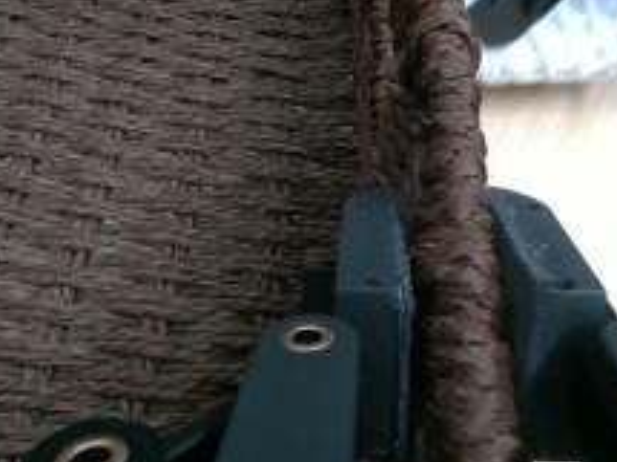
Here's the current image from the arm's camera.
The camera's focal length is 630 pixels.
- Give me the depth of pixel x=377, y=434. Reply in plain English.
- The z-distance from the camera to pixel x=377, y=434 is 8.0 centimeters.
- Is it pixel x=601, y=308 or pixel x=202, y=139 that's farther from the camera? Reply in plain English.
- From the camera's viewpoint, the farther of pixel x=601, y=308 and pixel x=202, y=139 is pixel x=202, y=139.
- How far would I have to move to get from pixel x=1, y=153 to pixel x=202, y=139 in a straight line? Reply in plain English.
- Measured in 3D, the distance from pixel x=1, y=153 to pixel x=202, y=139 is 6.6 centimeters.
